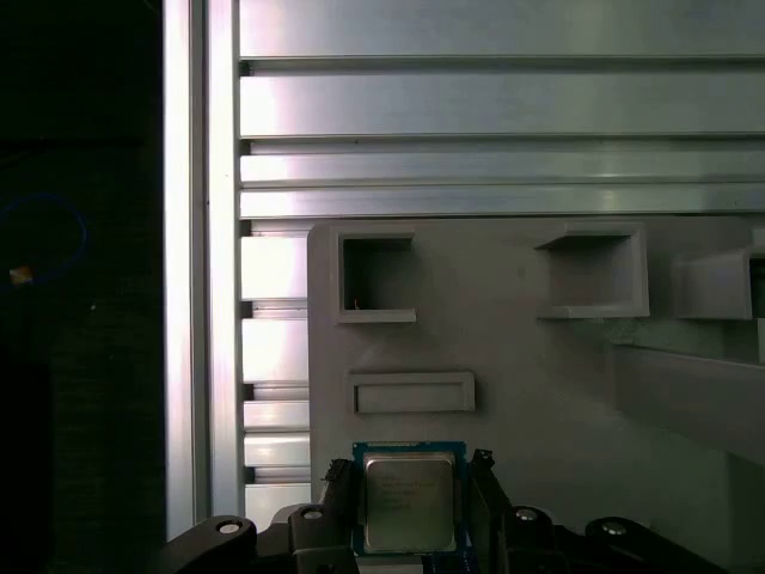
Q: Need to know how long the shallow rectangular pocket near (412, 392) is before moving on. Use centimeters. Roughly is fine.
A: Approximately 6 centimeters
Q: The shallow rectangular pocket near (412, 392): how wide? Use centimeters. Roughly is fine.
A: Approximately 2 centimeters
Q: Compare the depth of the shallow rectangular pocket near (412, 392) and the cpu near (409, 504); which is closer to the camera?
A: The cpu
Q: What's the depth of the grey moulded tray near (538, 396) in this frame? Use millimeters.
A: Approximately 226 millimeters
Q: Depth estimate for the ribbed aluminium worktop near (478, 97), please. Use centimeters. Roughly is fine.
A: Approximately 24 centimeters
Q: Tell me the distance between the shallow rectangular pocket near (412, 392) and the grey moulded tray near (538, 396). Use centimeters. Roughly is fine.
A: Approximately 6 centimeters
